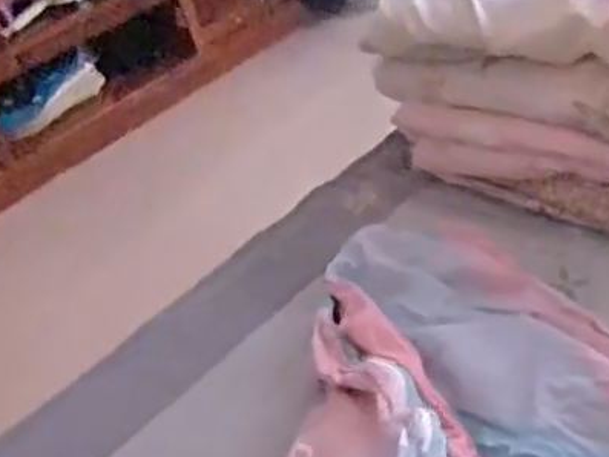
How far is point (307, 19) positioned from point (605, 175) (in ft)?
5.028

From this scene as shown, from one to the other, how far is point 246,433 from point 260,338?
100 millimetres

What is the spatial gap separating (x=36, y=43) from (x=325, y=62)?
74.2cm

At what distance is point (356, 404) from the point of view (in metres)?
0.781

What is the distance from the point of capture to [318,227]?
3.545 feet

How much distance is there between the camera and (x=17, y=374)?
235.7cm

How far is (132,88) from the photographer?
220.6cm

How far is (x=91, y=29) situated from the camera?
6.810 ft

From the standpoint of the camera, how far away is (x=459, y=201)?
105.9cm

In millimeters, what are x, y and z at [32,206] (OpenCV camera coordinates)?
(-603, -60, 2166)

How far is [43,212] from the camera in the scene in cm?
218.8

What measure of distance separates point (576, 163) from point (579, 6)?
17.9 cm

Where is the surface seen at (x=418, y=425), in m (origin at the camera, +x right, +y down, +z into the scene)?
(0.083, 0.140, 0.629)

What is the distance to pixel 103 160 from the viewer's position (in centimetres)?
222.6

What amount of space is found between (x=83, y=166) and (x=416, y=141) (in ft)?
4.184

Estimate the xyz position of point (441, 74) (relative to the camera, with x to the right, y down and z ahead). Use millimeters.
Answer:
(169, -190, 1048)

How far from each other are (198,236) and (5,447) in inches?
60.16

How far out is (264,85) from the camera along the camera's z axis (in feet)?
7.718
